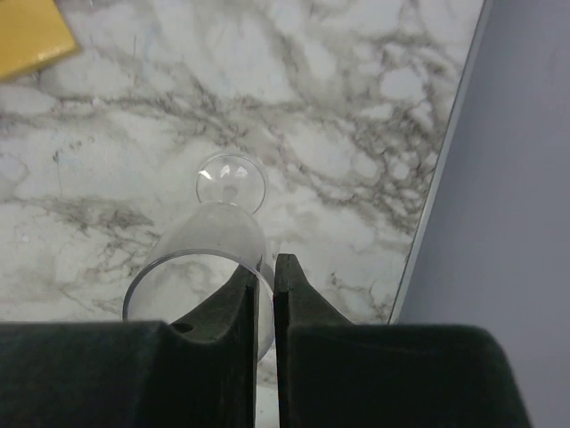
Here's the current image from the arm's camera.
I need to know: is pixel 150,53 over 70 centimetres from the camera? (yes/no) No
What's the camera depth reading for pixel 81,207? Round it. About 34 centimetres
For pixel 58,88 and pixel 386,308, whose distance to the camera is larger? Pixel 386,308
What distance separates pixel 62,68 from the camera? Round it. About 33 centimetres
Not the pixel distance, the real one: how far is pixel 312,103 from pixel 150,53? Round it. About 17 centimetres
